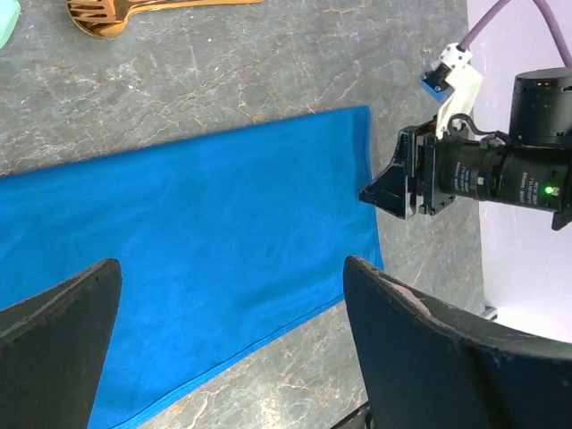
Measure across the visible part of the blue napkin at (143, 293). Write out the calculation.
Physical size ≈ 23.8 cm
Edges: (115, 155), (166, 405)
Apparent size = √((166 - 115)² + (405 - 155)²) = 255 px
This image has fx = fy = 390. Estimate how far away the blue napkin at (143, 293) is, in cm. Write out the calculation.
Depth = focal length × physical size / apparent size = 390 × 23.8 / 255 = 36.4 cm
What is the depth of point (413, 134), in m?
0.38
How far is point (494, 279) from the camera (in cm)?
73.1
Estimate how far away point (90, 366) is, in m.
0.12
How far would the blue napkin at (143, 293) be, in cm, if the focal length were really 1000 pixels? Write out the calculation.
Depth = focal length × physical size / apparent size = 1000 × 23.8 / 255 = 93.3 cm
